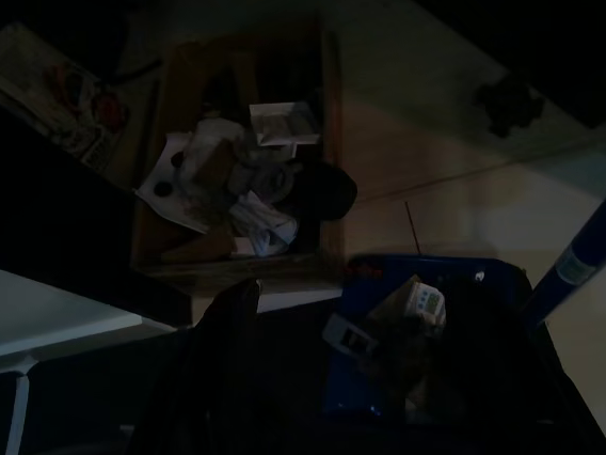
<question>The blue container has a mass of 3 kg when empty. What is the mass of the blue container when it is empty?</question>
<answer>3 kg</answer>
<question>How far away from the viewer does the box at (332, 134) sit? Reply in plain English.</question>
<answer>The estimated depth of the box at (332, 134) from the camera is 690 millimeters.</answer>
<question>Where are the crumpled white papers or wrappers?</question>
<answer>In the open brown box</answer>
<question>How far is it from the box at (332, 134) over to the point at (410, 177)? Reply in plain English.</question>
<answer>In the real scene, the box at (332, 134) and the point at (410, 177) are separated by 189 millimeters, point to point.</answer>
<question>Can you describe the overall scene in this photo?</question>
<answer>It is a very dark view looking down at a pale floor. An open box full of mixed odds and ends sits near a blue container that also holds assorted items. Much of the rest of the scene is lost in deep shadow.</answer>
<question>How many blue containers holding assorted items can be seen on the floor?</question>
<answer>There is one blue container.</answer>
